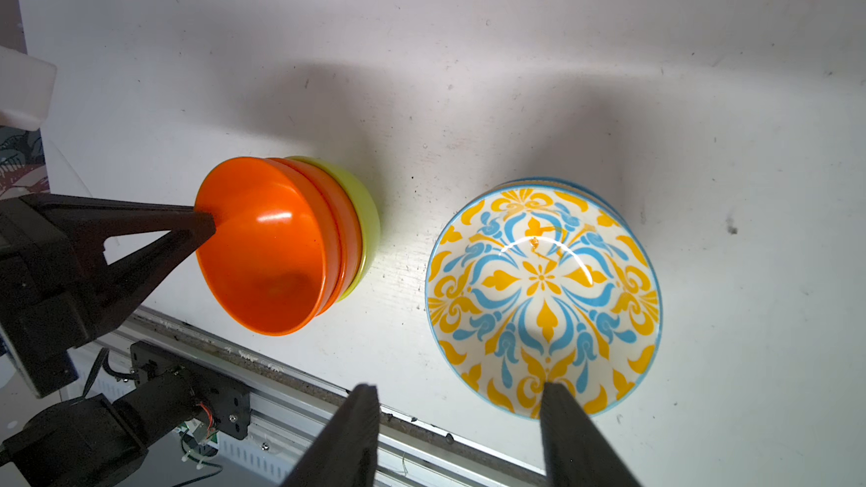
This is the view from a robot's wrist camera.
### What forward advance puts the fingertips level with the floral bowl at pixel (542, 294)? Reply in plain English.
110 mm in the pointing direction.

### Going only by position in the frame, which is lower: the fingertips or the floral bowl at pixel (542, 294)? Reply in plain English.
In the frame, the fingertips appear lower than the floral bowl at pixel (542, 294).

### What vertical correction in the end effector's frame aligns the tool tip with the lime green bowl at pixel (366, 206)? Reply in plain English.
You'd move 28 mm down.

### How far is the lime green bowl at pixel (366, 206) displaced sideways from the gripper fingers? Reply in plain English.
Something like 75 mm to the left.

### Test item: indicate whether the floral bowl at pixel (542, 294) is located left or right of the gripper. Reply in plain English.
Right, no doubt.

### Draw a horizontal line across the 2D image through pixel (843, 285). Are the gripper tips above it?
No.

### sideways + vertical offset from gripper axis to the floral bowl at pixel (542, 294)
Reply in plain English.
You'd move 54 mm to the right and 54 mm down.

